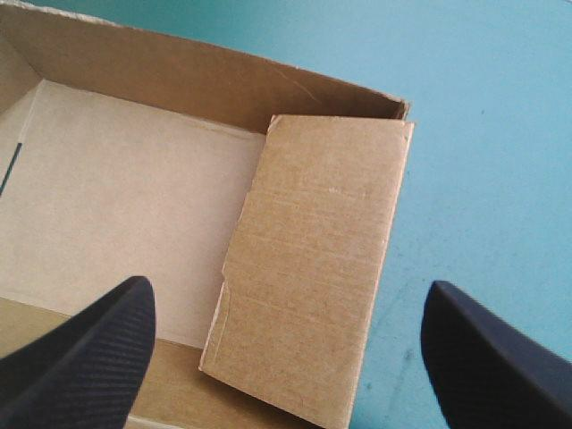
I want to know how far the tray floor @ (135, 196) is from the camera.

0.354 metres

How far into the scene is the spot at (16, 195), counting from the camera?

0.347 metres

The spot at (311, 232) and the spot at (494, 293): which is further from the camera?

the spot at (494, 293)

